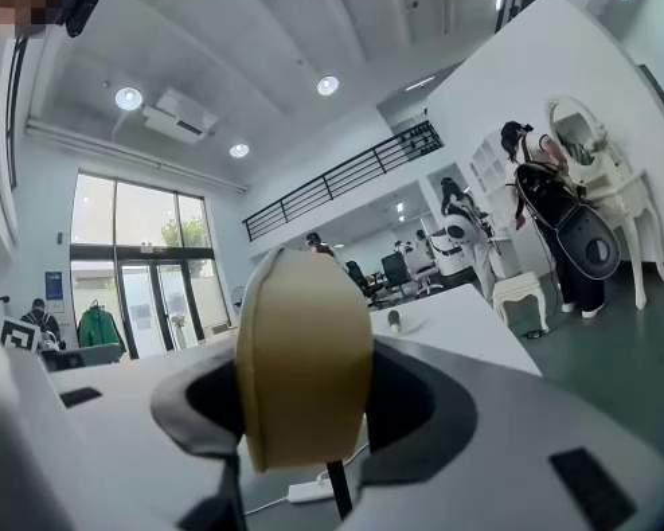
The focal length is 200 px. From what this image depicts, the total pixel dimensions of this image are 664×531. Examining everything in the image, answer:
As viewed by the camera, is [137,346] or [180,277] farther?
[180,277]

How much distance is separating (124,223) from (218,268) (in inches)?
97.89

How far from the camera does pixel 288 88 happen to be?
160.54 inches

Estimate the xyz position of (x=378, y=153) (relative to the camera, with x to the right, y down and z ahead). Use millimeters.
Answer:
(1162, -2640, 4404)

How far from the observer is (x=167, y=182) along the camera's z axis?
3.785m

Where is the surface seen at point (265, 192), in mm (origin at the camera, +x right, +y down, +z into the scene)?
(-2021, -2196, 5714)

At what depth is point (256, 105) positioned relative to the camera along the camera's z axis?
4.158 metres

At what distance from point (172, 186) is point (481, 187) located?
6.590 metres

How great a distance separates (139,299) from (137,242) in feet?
3.931

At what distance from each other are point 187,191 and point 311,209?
345.5 centimetres

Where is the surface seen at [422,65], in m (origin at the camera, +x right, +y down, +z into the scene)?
(2.562, -5.102, 3.637)

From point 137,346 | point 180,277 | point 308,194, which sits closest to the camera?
point 137,346

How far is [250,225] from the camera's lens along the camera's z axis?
5.937 meters

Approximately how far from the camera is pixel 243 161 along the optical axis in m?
5.855

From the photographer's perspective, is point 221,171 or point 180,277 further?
point 221,171

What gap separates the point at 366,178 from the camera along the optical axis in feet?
15.272

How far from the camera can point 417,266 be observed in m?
3.802

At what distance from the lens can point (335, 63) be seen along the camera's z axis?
387.5cm

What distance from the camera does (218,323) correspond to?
4.505 meters

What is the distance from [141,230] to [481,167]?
642.1 centimetres

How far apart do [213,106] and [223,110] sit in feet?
1.034

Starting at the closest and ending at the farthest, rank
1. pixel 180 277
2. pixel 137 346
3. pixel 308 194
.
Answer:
pixel 137 346 → pixel 180 277 → pixel 308 194

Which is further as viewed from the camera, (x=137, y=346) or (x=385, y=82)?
(x=385, y=82)
